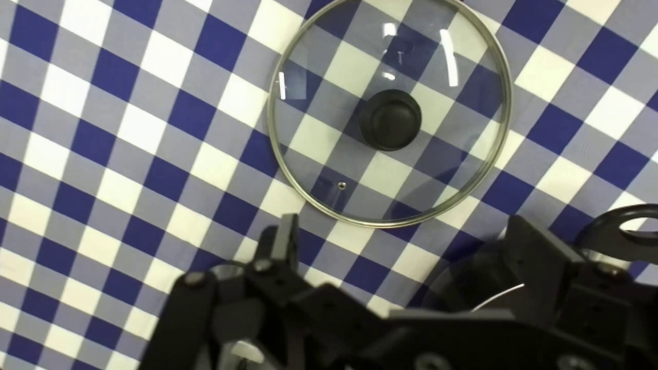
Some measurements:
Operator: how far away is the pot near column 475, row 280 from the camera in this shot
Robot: It's roughly 39.6 centimetres from the lens.
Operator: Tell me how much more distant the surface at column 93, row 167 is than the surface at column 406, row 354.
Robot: About 36.9 centimetres further away.
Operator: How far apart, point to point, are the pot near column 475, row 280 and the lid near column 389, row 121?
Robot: About 19.1 centimetres, straight-line.
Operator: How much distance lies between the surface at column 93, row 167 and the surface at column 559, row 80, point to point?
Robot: 52.7 centimetres or so.
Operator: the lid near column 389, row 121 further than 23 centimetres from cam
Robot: yep
